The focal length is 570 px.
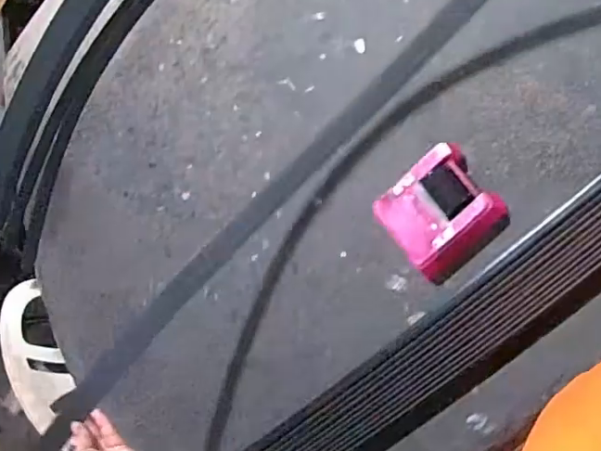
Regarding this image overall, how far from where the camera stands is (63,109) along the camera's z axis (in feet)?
3.342

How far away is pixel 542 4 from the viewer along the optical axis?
562mm

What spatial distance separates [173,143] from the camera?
2.758ft

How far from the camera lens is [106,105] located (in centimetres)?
95.0

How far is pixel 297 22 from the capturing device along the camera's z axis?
748 millimetres

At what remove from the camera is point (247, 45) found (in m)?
0.796

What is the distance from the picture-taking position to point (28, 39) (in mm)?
1141

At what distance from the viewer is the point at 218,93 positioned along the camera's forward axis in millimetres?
808
